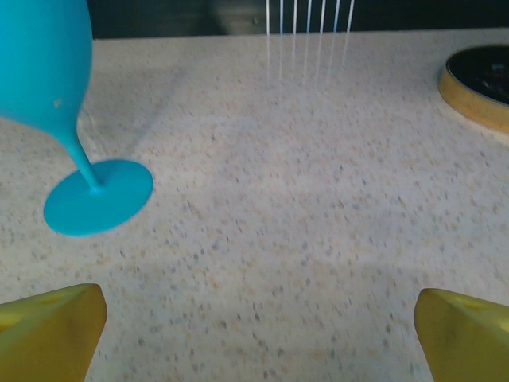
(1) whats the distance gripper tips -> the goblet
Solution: 5.3 inches
